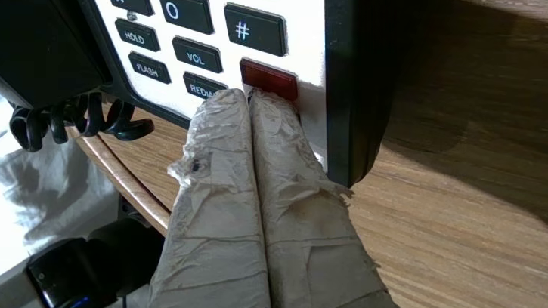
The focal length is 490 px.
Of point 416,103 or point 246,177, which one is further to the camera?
point 416,103

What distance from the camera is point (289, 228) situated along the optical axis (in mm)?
83

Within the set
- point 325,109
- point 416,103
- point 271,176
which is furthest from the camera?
point 416,103

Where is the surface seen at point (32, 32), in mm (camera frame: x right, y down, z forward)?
(-73, -37, 136)

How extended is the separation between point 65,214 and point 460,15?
66.6cm

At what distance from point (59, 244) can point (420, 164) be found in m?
0.435

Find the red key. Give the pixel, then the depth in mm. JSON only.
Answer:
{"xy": [269, 79], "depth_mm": 120}

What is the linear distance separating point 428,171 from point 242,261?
9.8cm

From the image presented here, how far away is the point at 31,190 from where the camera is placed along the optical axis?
0.643m

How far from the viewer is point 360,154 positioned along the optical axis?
127 mm

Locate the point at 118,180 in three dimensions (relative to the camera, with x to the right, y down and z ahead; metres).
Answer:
(-0.088, 0.015, 0.265)

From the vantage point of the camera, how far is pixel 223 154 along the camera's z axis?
0.313 feet

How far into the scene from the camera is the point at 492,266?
0.547 feet

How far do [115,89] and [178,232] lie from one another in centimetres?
9.8

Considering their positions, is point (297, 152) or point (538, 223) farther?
point (538, 223)

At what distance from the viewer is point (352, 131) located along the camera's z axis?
11.9cm

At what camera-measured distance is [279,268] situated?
0.256ft

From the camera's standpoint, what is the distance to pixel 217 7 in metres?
0.112
